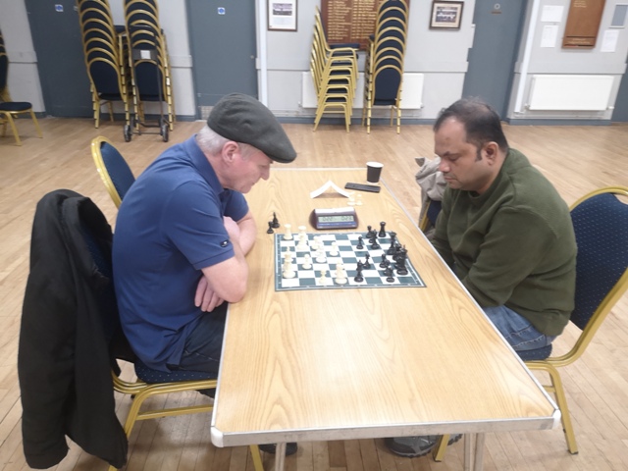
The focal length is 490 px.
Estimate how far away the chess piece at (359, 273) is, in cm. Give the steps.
Edge pixels: (359, 260), (359, 282)
Actual size: about 7.2 cm
Size in the image = 282 - 260 = 22 px
Distance from the camera = focal length * actual size / size in the image = 490 * 7.2 / 22 = 160.4 cm
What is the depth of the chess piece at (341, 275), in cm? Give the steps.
Edge pixels: (340, 263), (340, 284)
Actual size: about 7.1 cm
Size in the image = 284 - 263 = 21 px
Distance from the camera = focal length * actual size / size in the image = 490 * 7.1 / 21 = 165.7 cm
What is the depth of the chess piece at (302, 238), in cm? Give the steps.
Edge pixels: (302, 225), (302, 251)
Actual size: about 9.8 cm
Size in the image = 251 - 225 = 26 px
Distance from the camera = focal length * actual size / size in the image = 490 * 9.8 / 26 = 184.7 cm
